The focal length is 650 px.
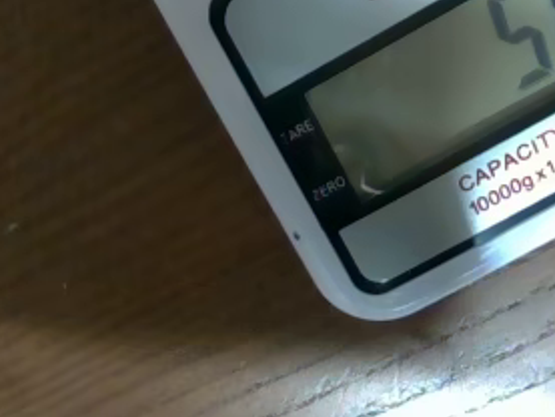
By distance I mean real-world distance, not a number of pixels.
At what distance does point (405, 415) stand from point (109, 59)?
92 mm

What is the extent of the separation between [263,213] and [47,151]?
0.043 meters

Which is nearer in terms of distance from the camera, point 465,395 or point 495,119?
point 495,119

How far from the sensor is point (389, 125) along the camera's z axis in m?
0.105

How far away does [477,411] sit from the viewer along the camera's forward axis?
0.432ft

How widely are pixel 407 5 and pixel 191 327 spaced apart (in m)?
0.072

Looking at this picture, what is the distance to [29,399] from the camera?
0.132 m

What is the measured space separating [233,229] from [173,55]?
3.5 centimetres

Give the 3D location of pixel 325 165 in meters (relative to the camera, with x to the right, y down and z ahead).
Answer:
(0.008, -0.007, 0.106)

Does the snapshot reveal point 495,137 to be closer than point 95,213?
Yes

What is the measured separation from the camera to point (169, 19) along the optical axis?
0.331ft

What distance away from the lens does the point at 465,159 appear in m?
0.107

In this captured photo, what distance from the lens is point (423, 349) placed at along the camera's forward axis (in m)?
0.130

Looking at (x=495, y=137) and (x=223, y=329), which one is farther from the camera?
(x=223, y=329)

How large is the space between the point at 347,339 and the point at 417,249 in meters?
0.029

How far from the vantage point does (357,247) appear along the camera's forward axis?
0.360 ft

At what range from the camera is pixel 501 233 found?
110 millimetres

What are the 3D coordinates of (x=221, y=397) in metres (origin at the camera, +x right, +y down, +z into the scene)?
(-0.012, 0.039, 0.132)

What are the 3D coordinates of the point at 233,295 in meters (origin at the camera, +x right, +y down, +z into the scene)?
(-0.009, 0.017, 0.129)

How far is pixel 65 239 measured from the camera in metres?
0.128

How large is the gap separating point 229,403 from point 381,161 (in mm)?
61
